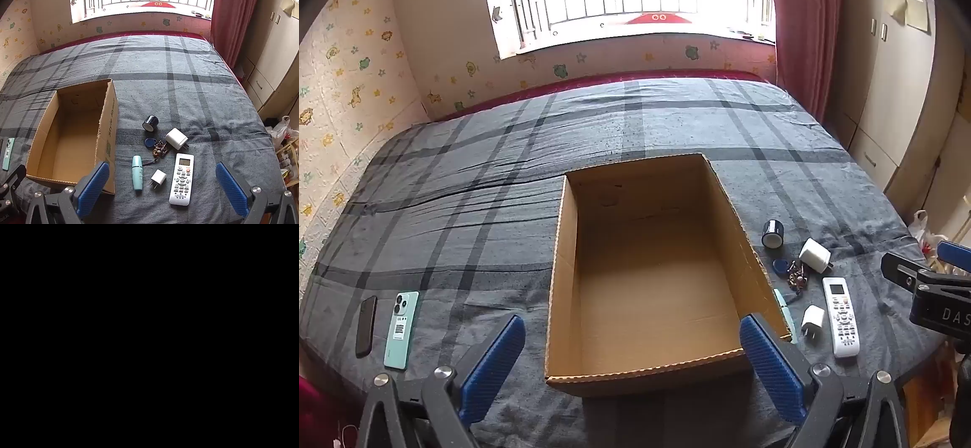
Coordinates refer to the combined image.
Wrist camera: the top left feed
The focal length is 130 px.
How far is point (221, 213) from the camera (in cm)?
24.4
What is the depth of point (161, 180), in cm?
28.0
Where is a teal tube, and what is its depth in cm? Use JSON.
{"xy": [137, 172], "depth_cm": 28.8}
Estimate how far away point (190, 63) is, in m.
0.629
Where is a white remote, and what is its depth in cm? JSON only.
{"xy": [182, 179], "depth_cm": 29.0}
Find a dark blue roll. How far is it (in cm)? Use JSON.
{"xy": [150, 123], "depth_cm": 36.1}
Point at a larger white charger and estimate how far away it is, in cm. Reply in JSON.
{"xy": [176, 139], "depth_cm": 34.6}
